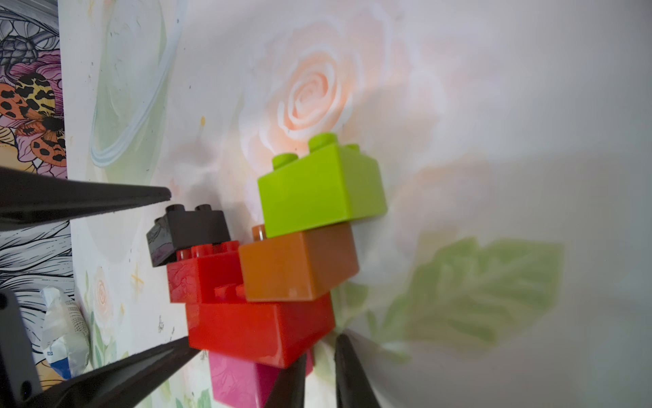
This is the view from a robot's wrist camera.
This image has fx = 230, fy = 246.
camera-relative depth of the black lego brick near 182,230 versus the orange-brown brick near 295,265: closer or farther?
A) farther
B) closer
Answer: A
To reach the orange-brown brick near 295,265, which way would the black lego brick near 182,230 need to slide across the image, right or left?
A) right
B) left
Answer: A
